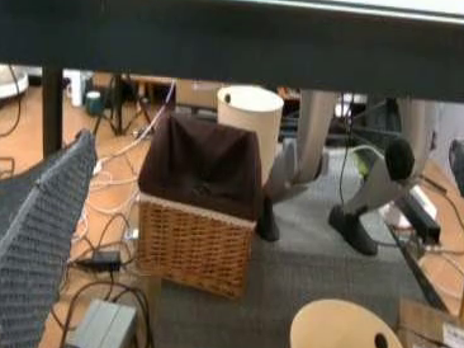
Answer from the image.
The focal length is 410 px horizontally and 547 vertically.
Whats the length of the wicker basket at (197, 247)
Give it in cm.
28.3 centimeters
